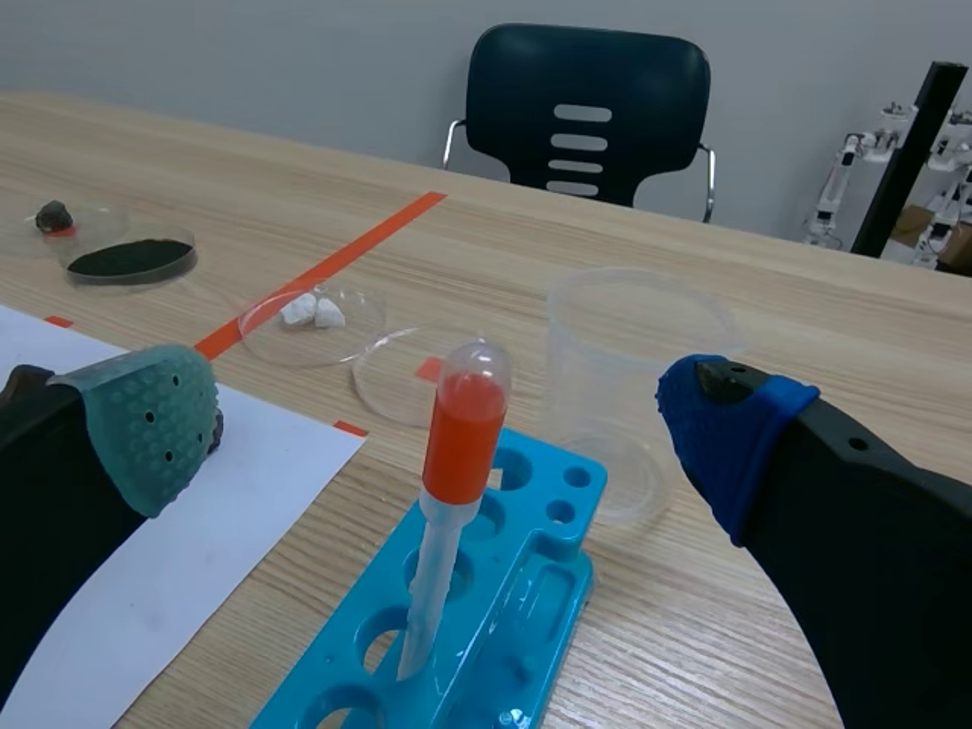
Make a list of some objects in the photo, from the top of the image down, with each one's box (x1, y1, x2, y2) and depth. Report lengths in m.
- black chair: [442, 24, 715, 222], 1.151 m
- clear petri dish: [0, 193, 131, 261], 0.478 m
- dark rock: [35, 200, 74, 234], 0.455 m
- clear petri dish: [58, 222, 197, 293], 0.438 m
- black powder: [67, 238, 197, 286], 0.431 m
- clear plastic cup: [542, 269, 743, 524], 0.275 m
- clear petri dish: [237, 284, 386, 368], 0.371 m
- white chunk: [281, 293, 317, 327], 0.373 m
- white chunk: [314, 298, 345, 328], 0.376 m
- white paper sheet: [0, 307, 363, 729], 0.225 m
- clear petri dish: [352, 323, 484, 427], 0.343 m
- plastic dropper: [398, 340, 512, 680], 0.091 m
- blue test tube rack: [252, 430, 606, 729], 0.226 m

